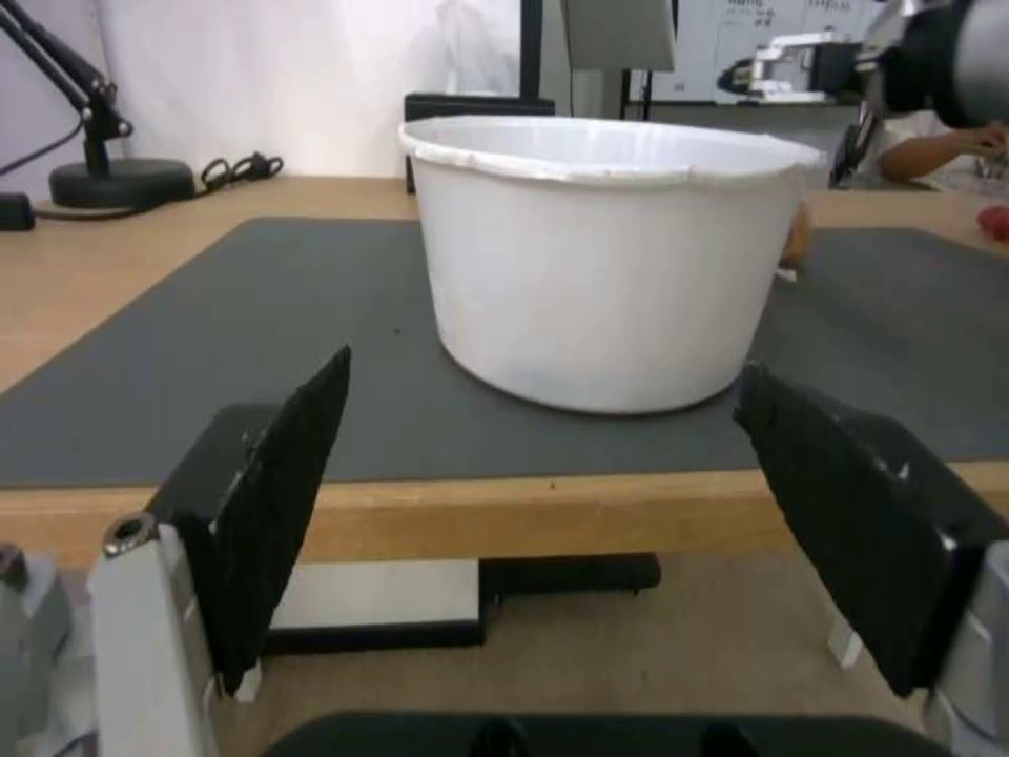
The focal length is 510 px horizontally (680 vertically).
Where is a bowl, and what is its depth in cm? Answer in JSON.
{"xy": [605, 259], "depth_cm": 23.0}
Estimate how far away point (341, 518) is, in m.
0.213
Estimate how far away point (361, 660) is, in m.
1.120
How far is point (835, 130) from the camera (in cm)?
294.2
